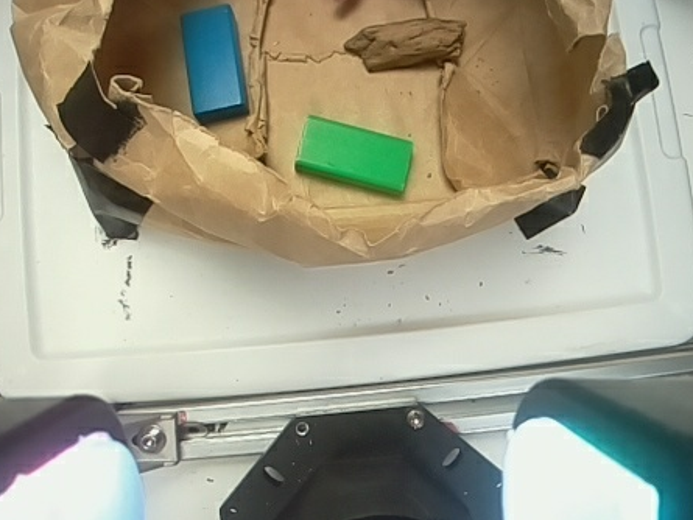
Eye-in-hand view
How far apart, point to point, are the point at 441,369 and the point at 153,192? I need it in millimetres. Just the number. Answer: 183
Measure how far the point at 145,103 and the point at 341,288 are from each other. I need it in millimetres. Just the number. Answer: 153
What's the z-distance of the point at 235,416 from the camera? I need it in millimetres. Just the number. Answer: 280
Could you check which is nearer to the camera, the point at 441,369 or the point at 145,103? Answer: point at 145,103
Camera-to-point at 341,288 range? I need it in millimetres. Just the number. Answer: 286
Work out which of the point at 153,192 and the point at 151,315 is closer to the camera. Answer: point at 153,192
